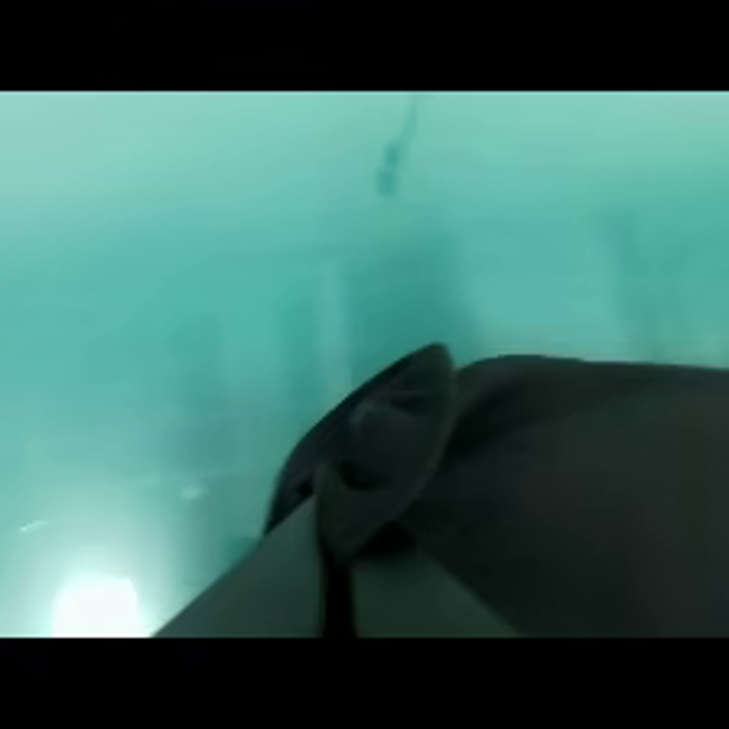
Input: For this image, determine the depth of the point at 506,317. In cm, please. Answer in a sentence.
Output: It's roughly 25.4 cm from the lens.
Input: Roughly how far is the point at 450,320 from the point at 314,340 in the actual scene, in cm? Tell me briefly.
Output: Around 4.5 cm.
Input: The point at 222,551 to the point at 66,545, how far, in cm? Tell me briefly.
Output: Around 4.4 cm, point to point.
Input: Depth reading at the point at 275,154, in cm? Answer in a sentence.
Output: The point at 275,154 sits about 26.0 cm away.
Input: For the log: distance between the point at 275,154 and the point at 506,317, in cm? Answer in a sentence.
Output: It's about 9.3 cm.
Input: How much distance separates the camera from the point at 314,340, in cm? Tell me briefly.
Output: Depth: 24.5 cm.
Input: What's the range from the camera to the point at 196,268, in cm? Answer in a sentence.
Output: I'd say 24.7 cm.
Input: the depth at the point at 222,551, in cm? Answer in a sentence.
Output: It's about 22.7 cm away.
